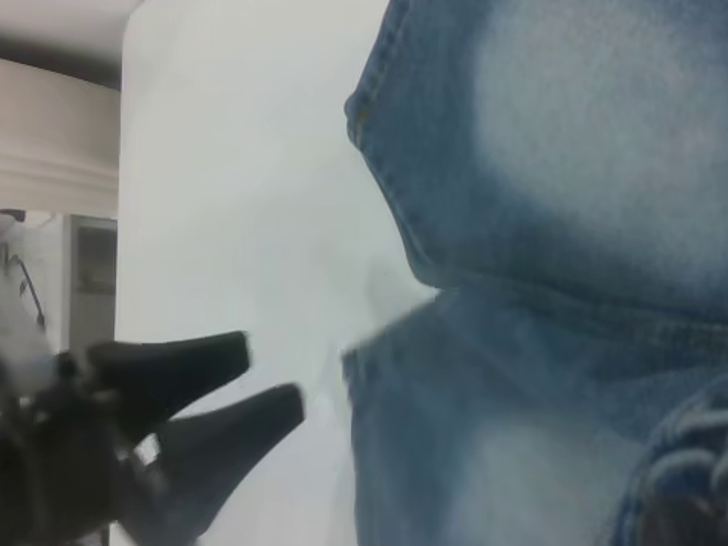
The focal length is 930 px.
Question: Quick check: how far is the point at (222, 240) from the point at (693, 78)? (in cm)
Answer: 44.2 cm

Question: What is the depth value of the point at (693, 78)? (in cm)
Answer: 34.2 cm

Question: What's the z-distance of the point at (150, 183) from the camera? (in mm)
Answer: 868 mm

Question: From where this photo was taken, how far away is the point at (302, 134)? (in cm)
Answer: 60.6 cm

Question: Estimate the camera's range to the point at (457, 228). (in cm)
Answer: 46.2 cm

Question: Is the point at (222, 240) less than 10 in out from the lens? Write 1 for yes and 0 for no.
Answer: 0

